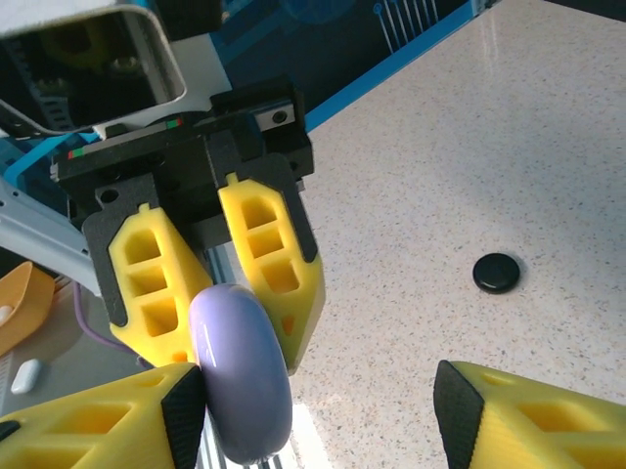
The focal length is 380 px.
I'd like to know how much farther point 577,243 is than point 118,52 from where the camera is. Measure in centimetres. 33.0
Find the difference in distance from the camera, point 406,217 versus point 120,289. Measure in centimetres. 41.9
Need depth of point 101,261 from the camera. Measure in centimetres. 11.9
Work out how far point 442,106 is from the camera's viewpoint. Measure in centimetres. 62.8
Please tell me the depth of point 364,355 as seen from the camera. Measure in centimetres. 45.3
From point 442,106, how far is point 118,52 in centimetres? 62.4
